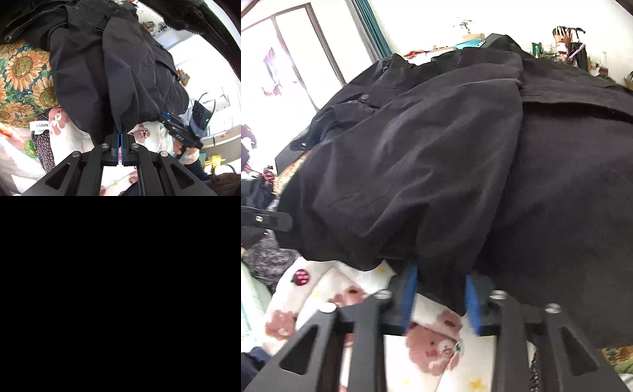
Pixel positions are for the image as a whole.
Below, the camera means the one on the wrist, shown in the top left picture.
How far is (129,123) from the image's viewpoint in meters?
0.119

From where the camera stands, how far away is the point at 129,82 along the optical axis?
0.366ft

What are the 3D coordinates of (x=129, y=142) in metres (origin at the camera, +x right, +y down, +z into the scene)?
(0.009, 0.041, 0.087)

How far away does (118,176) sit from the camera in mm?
178

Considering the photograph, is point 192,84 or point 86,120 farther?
point 192,84

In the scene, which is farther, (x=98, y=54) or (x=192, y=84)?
(x=192, y=84)

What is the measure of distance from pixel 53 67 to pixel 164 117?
0.230m

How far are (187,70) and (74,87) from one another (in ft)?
12.899

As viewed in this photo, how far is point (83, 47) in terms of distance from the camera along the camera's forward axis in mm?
122

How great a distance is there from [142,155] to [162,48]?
0.545 m

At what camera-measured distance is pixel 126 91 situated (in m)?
0.111

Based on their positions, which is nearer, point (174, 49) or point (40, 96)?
point (40, 96)

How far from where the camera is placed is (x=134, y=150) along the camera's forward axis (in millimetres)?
73

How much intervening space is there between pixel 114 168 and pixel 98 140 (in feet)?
0.409

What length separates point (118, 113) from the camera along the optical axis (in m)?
0.107

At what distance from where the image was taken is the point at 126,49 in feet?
0.505

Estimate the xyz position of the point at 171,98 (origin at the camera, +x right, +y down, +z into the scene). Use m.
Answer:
(0.195, -0.013, 0.319)
